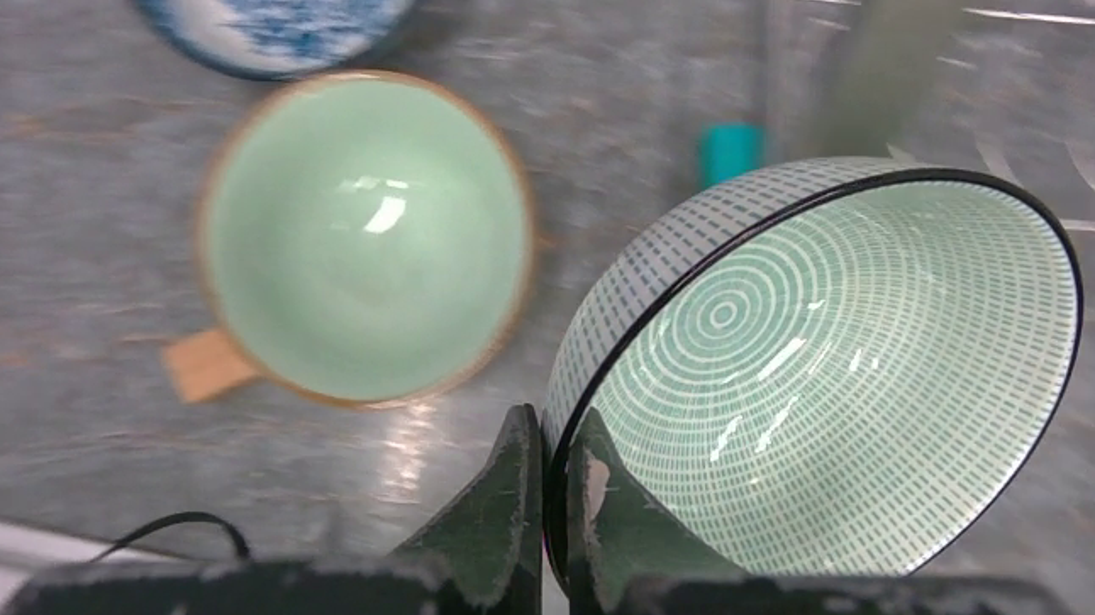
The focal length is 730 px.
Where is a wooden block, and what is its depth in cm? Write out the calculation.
Location: (209, 366)
Endpoints: (194, 335), (221, 392)
Size in the image = sqrt((221 - 194)**2 + (392 - 335)**2) = 63 px
True size ~ 2.5 cm
Depth = focal length * true size / size in the image = 730 * 2.5 / 63 = 29.0 cm
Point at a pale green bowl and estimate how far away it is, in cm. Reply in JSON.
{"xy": [363, 226], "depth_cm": 29.2}
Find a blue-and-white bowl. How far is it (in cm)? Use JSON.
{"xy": [278, 0], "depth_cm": 31.1}
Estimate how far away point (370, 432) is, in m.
0.32
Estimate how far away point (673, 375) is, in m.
0.16
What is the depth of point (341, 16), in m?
0.31
